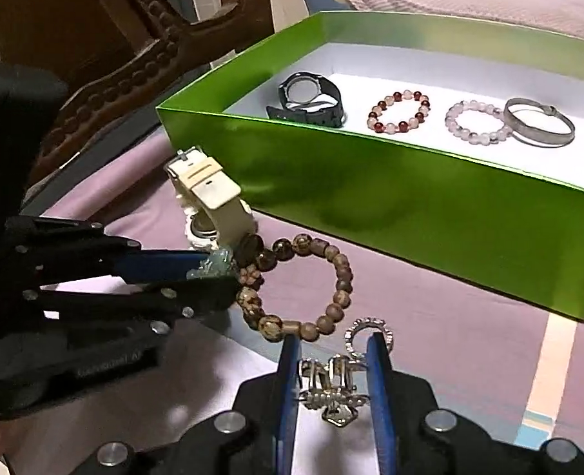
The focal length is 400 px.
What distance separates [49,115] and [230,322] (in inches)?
5.52

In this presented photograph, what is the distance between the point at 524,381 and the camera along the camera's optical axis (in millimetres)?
143

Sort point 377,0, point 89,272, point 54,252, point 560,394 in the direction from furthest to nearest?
point 377,0
point 89,272
point 54,252
point 560,394

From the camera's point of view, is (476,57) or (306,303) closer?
(306,303)

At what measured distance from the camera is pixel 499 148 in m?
0.25

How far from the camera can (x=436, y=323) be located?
0.575 feet

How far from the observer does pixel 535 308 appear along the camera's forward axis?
0.539ft

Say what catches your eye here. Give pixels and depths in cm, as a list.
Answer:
- black watch (307, 97): 34.1 cm
- green box (407, 206): 17.6 cm

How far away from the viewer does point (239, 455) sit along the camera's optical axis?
0.235 ft

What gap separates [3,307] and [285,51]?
1.004 feet

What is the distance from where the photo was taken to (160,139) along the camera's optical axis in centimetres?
29.8

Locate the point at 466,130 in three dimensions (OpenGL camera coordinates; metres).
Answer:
(0.127, 0.080, -0.265)

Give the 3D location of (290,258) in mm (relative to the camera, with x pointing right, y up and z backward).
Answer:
(-1, -12, -225)

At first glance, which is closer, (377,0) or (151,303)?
(151,303)

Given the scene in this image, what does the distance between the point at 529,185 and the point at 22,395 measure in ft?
0.62

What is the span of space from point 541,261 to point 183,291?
0.16m

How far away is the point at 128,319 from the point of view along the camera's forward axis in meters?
0.14

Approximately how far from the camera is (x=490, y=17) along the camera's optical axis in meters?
0.29
